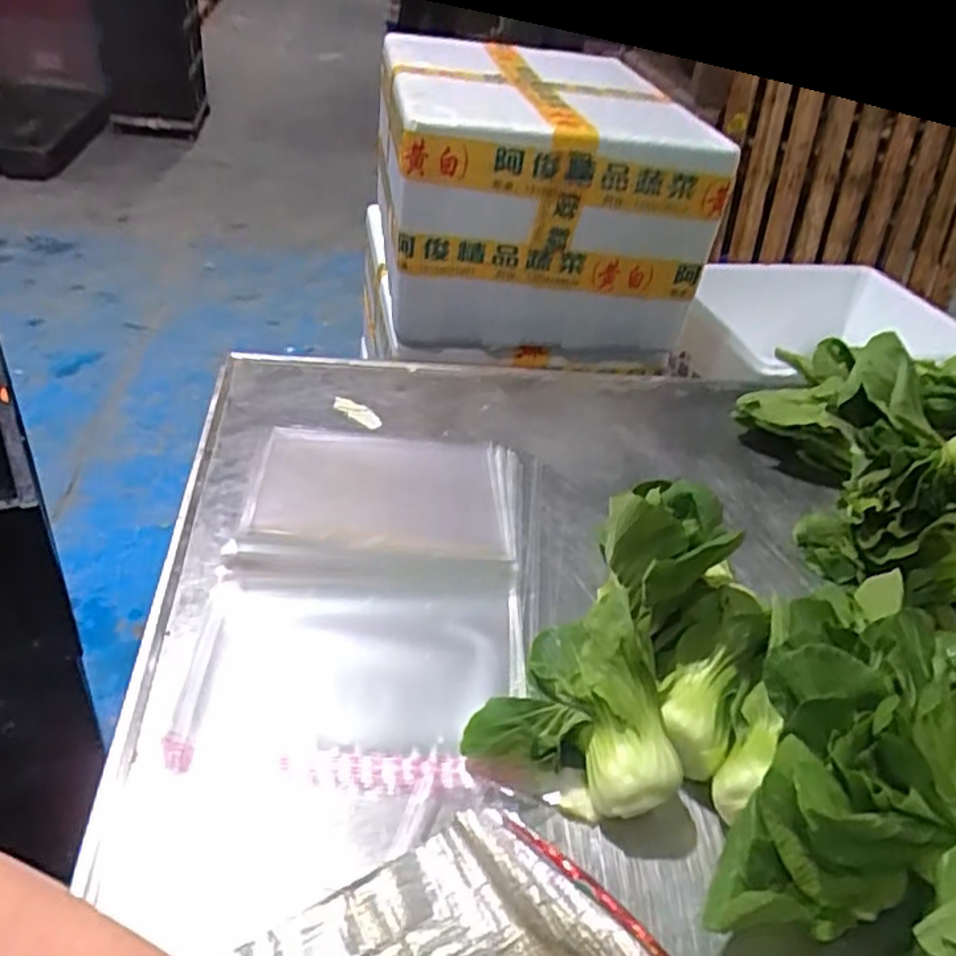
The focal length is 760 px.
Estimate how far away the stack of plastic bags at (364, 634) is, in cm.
65.3
